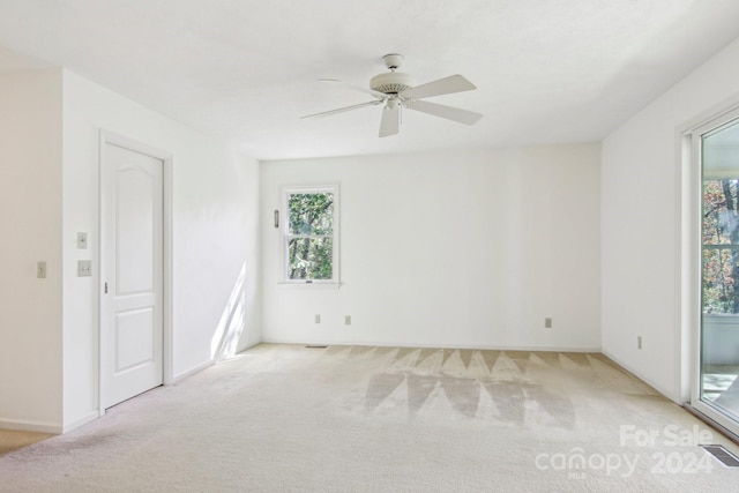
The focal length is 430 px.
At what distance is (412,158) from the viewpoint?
5500 mm

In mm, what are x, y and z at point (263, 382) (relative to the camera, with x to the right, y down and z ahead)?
(-984, 1269, 4008)

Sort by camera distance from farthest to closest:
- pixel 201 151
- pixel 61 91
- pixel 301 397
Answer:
pixel 201 151 > pixel 301 397 > pixel 61 91

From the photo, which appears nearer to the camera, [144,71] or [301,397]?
[144,71]

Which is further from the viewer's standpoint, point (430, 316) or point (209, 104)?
point (430, 316)

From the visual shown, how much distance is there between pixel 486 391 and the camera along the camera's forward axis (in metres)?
3.67

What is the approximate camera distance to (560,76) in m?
3.12

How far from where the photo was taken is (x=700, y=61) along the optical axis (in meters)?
2.89

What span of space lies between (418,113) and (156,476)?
132 inches

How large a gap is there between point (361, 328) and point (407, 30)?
12.9 feet

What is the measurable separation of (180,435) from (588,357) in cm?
419

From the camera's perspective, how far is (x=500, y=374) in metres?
4.17

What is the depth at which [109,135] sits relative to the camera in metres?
3.30

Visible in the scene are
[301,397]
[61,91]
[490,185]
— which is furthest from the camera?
[490,185]

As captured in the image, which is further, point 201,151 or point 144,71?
point 201,151

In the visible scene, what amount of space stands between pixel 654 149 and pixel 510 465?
296 centimetres

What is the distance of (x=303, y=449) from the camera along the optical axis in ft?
8.67

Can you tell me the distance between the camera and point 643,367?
12.8 feet

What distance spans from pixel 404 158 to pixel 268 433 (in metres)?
3.73

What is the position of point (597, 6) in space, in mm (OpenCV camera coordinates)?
(1163, -1225, 2195)

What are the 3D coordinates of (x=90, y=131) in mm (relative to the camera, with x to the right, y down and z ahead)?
(-2027, -839, 3129)

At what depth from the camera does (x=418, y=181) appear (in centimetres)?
549

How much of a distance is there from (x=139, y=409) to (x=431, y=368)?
265 centimetres
